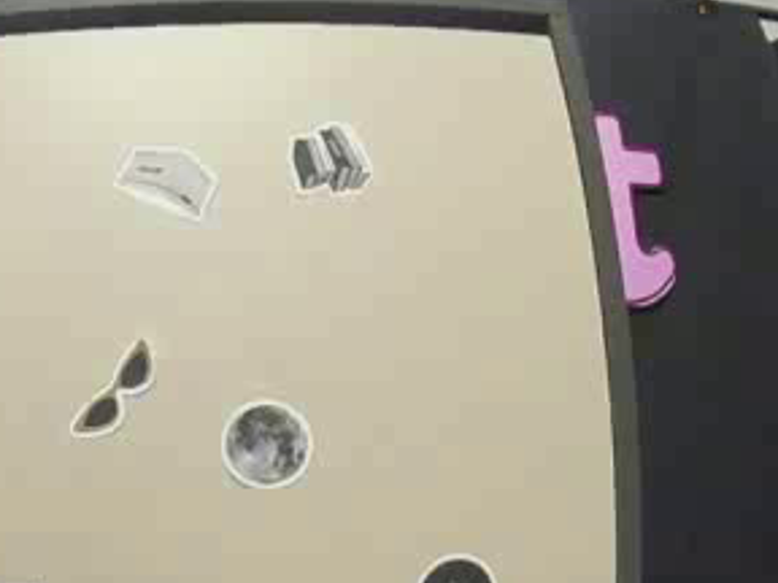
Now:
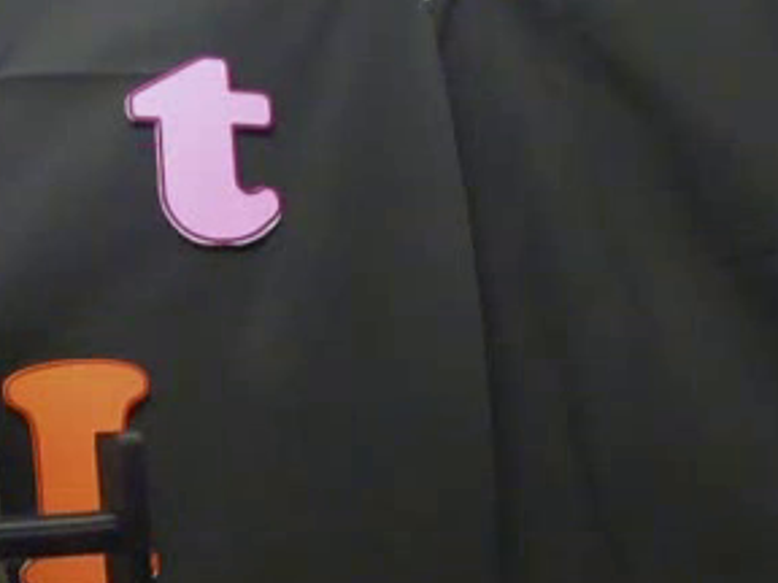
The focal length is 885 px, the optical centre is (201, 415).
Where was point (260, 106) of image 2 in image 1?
[652, 165]
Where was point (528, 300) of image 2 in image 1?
out of view
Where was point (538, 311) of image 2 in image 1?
out of view
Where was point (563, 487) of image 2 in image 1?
out of view
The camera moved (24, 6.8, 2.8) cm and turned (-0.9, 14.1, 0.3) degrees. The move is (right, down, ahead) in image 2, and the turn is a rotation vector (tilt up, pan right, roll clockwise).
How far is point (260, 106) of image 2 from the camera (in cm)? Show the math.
Same point in image 1: (652, 165)
Lens distortion: too large to triangulate
Estimated depth: about 108.4 cm
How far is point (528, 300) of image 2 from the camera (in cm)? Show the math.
Same point in image 1: out of view, so can't triangulate
Estimated depth: about 107.1 cm
